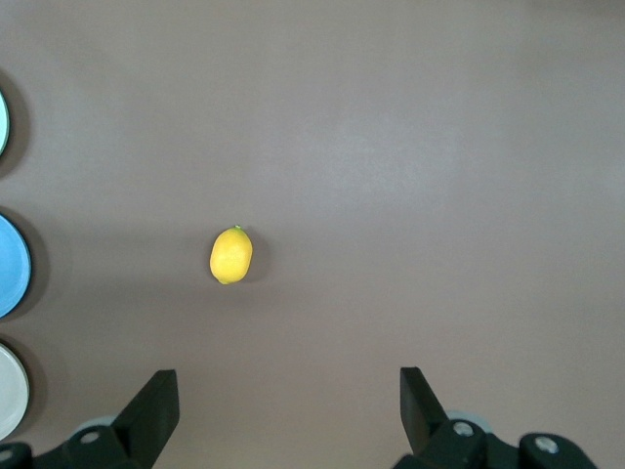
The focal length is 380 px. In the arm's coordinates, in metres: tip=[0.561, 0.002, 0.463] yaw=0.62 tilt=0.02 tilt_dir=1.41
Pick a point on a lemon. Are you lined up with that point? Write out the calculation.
Lemon: at (230, 256)
Spot straight below the gripper: (301, 243)
Gap right in the image ≈ -0.105 m
Gap up in the image ≈ -0.010 m
Image right, in the arm's axes = (cos(yaw), sin(yaw)) = (cos(0.62), sin(0.62)) = (0.814, 0.581)
Image up, in the arm's axes = (-sin(yaw), cos(yaw)) = (-0.581, 0.814)
Move = gap right · image right + gap up · image up = -0.105 · (0.814, 0.581) + (-0.010) · (-0.581, 0.814) = (-0.080, -0.069) m
Target = tip + move = (0.561, 0.002) + (-0.080, -0.069) = (0.481, -0.067) m
Distance to move = √((-0.080)² + (-0.069)²) = 0.106 m
Lined up (within 0.02 m)? 0.106 ≥ 0.02, so no
